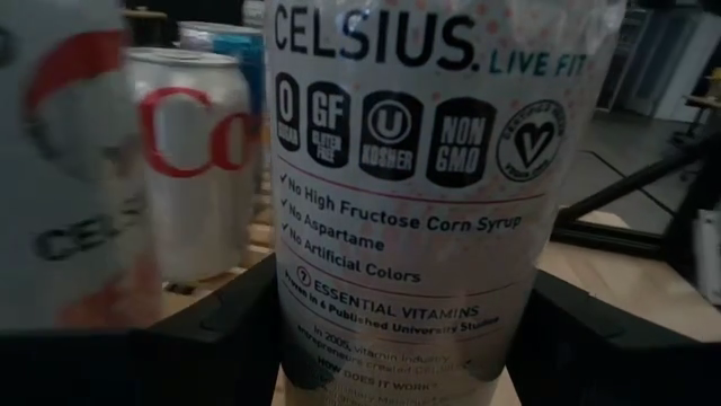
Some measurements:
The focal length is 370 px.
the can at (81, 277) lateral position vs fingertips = Left: 3.0in.
